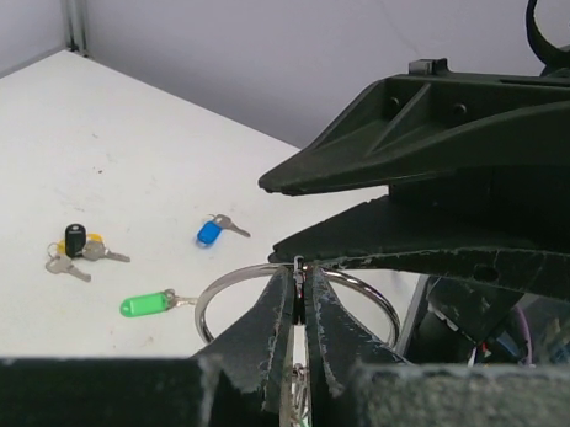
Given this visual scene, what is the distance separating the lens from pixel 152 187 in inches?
25.77

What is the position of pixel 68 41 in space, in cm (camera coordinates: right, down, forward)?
(-40.2, -32.0, 90.8)

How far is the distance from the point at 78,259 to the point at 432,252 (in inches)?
18.62

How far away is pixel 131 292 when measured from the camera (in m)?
0.532

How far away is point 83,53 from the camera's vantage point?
922 millimetres

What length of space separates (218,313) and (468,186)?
1.277 feet

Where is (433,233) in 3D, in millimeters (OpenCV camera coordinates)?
(56, 7, 179)

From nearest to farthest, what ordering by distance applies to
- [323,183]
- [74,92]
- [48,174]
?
[323,183] < [48,174] < [74,92]

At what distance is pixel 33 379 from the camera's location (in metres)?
0.034

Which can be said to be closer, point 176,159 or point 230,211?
point 230,211

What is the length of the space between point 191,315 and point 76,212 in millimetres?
205

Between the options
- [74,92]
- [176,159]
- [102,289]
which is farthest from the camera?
[74,92]

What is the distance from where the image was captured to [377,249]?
0.568 feet

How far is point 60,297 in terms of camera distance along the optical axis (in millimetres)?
512

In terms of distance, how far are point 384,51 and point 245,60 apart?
0.232 meters

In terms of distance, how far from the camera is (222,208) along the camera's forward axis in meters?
0.649

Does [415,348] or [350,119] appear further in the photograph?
[415,348]

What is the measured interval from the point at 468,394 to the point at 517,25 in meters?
0.662

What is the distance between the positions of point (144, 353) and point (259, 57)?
49.4 cm

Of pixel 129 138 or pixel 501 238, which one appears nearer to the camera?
pixel 501 238

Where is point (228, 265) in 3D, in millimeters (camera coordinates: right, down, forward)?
(-68, 62, 582)

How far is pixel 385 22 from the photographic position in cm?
65.2

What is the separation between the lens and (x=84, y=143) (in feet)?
2.277
